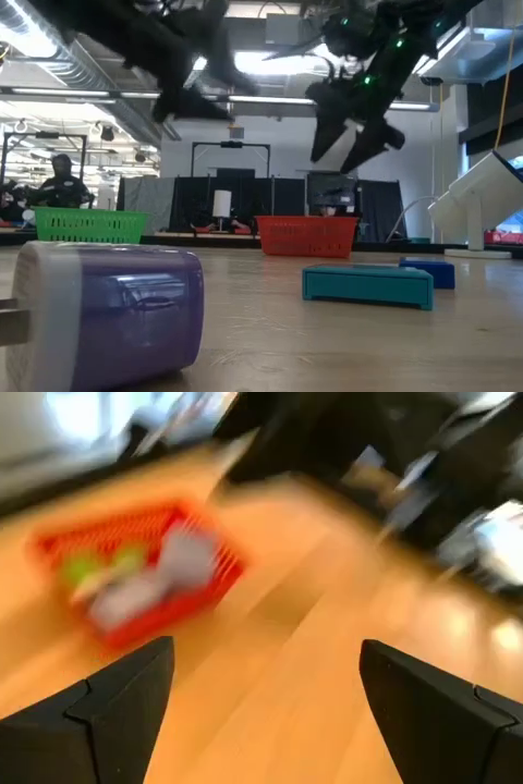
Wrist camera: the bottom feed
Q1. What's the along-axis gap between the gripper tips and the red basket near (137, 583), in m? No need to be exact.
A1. The red basket near (137, 583): 0.17 meters.

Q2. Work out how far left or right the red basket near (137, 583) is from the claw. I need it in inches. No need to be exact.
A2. Approximately 3 inches left.

